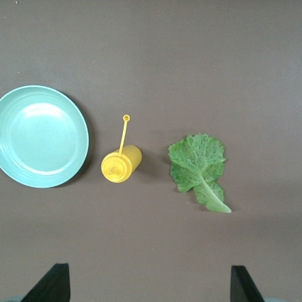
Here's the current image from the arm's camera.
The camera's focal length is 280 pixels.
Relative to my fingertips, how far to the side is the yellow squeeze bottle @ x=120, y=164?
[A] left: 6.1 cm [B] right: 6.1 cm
A
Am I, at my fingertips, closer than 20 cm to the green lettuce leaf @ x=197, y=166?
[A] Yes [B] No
B
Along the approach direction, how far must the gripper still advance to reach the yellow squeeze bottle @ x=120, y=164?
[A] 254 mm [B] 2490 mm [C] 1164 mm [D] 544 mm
A
